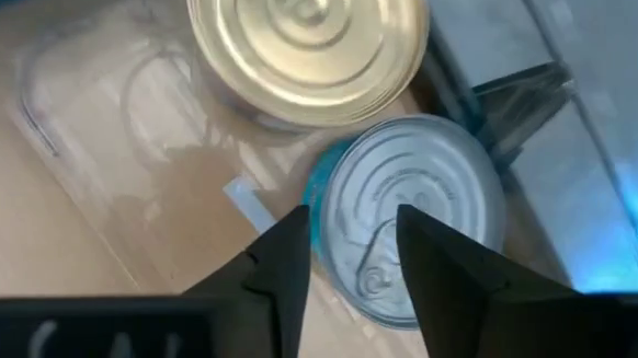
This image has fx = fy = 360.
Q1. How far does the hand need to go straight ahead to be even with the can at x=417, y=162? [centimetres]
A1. Still 4.2 cm.

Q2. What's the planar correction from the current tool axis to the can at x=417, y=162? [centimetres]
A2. Approximately 2.8 cm to the right and 0.2 cm up.

